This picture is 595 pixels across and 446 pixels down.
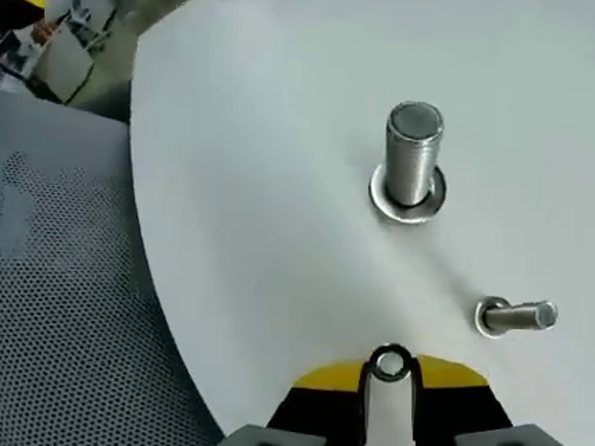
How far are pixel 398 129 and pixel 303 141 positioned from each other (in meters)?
0.098

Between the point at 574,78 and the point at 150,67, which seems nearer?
the point at 574,78

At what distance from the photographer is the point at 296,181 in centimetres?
17.3

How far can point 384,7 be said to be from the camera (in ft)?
0.692

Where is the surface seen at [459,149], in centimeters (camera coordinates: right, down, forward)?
(9.3, -4.5, 14.9)

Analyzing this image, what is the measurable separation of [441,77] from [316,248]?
0.145 metres

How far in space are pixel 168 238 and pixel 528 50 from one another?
1.038 feet

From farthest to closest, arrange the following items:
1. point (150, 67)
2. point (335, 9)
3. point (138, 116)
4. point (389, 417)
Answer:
1. point (150, 67)
2. point (138, 116)
3. point (335, 9)
4. point (389, 417)

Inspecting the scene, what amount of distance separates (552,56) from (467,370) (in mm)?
261

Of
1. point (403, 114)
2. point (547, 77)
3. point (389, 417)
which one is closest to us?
point (403, 114)

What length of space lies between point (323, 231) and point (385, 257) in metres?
0.036

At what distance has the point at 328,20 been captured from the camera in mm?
221

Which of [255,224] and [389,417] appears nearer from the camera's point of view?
[389,417]

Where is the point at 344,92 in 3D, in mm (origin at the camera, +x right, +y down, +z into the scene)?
(28, -89, 185)

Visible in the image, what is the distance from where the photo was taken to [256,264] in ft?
0.539

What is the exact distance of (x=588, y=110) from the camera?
0.127 metres

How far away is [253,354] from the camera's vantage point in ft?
0.490

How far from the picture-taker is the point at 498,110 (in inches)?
5.88

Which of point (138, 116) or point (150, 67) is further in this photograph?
point (150, 67)

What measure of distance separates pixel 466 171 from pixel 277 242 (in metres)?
0.114

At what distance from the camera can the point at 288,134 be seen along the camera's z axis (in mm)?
186

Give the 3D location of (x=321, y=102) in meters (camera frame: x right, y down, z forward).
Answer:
(0.013, -0.082, 0.187)

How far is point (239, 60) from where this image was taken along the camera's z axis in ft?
0.758
